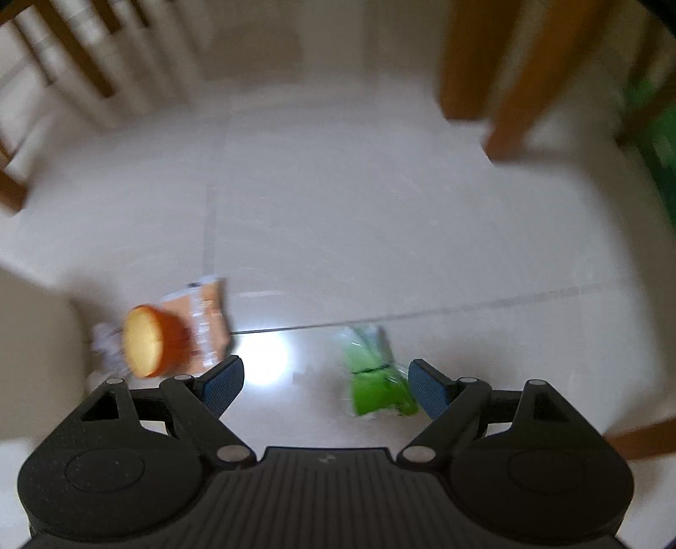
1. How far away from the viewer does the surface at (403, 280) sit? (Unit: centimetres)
32.0
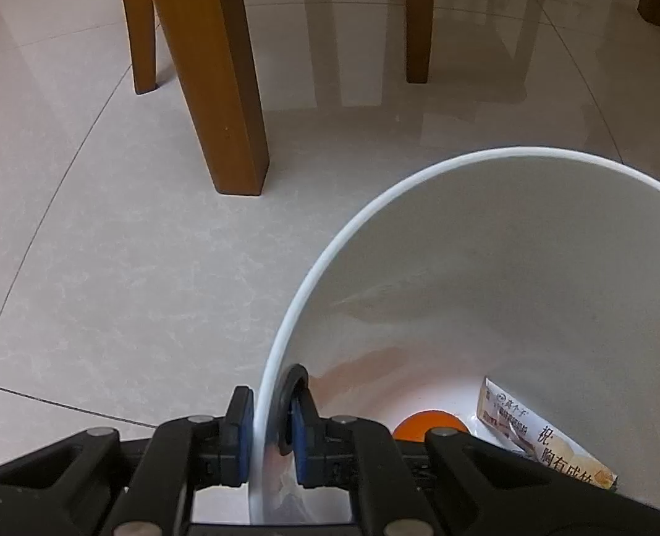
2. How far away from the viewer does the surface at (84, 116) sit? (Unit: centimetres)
59.7
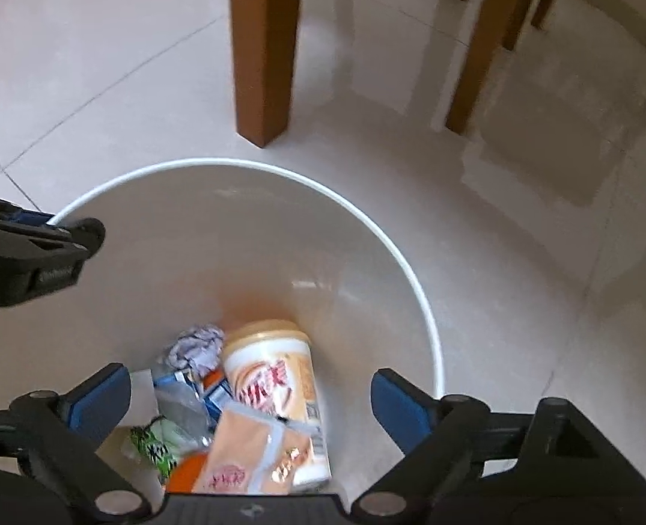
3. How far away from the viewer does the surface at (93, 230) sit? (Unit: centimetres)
23.2
